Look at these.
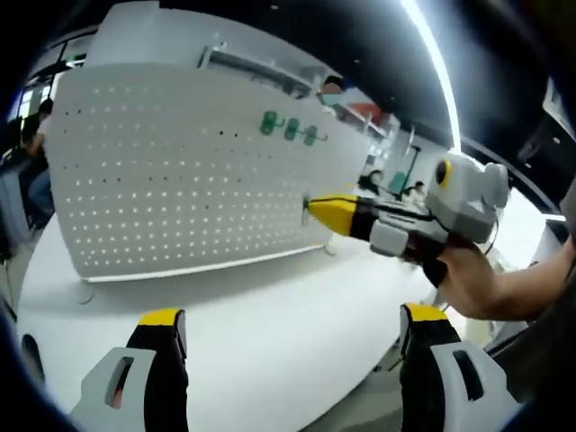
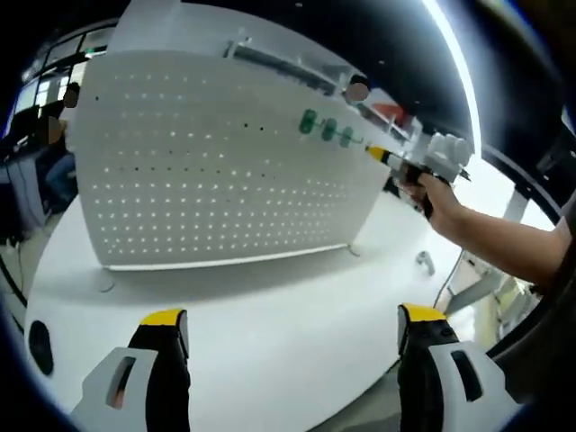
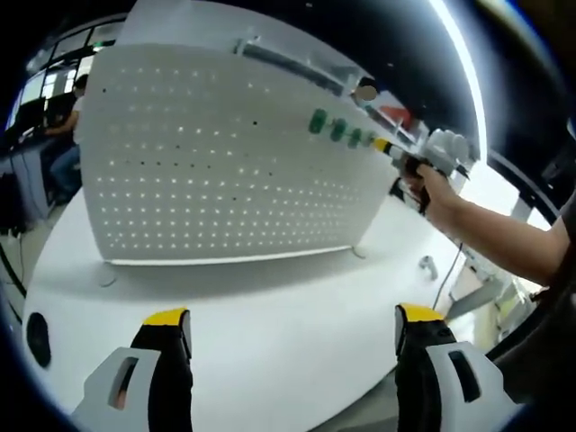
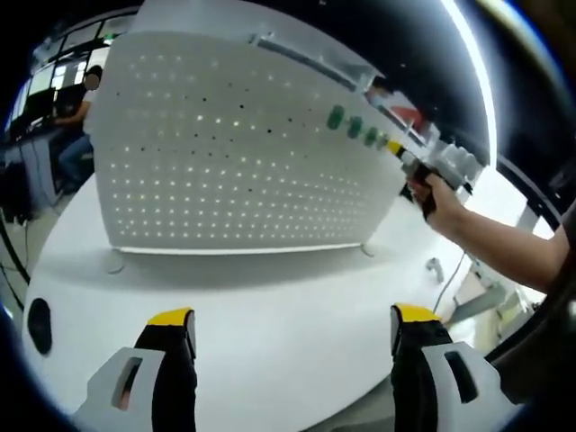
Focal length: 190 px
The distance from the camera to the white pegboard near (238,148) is 26.0 centimeters.
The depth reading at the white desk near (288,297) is 35.0 centimeters.
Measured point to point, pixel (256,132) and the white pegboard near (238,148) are 3.5 centimeters apart.
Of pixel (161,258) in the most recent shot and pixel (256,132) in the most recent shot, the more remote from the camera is pixel (161,258) in the most recent shot.
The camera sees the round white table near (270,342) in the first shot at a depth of 28.4 centimeters.
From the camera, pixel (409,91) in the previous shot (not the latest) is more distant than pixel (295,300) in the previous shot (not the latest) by 221.9 centimeters.
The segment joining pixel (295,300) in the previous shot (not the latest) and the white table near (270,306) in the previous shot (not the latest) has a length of 5.8 centimeters.
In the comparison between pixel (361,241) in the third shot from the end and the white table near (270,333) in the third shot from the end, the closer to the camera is the white table near (270,333) in the third shot from the end.
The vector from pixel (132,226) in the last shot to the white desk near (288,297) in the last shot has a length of 32.0 centimeters.
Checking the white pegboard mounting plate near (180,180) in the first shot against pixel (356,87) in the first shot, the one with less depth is the white pegboard mounting plate near (180,180) in the first shot.
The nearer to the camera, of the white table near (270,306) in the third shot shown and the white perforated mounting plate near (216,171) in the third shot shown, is the white perforated mounting plate.
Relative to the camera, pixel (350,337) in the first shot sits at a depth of 33.1 centimeters.
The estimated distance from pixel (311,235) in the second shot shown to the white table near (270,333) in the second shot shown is 26.8 centimeters.
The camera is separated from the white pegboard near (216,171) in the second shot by 27.1 centimeters.
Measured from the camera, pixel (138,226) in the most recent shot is 25.5 centimeters away.
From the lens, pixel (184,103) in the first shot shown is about 19.7 centimeters away.
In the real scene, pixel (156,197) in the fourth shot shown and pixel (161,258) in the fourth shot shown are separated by 12.8 centimeters, point to point.
